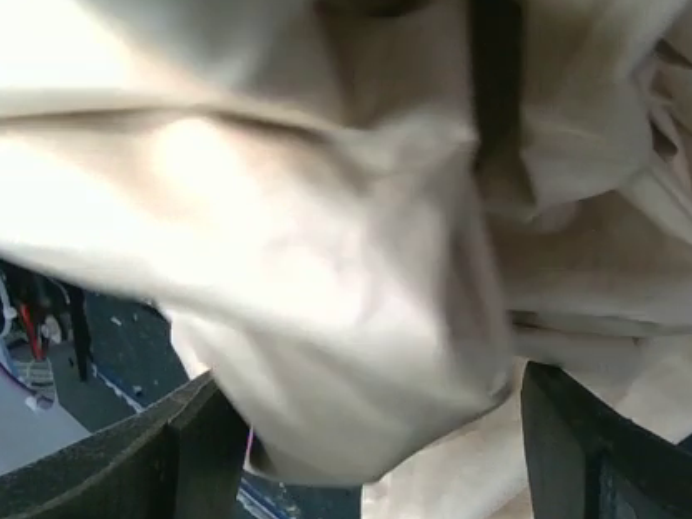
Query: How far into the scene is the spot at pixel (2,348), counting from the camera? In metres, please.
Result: 0.58 metres
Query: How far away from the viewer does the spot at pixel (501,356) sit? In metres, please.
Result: 0.09 metres
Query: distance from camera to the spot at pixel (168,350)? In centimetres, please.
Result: 38 centimetres
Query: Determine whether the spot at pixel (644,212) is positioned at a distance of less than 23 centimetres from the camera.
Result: yes
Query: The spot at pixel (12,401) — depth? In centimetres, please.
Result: 61 centimetres
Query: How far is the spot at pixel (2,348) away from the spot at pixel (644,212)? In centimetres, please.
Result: 56 centimetres
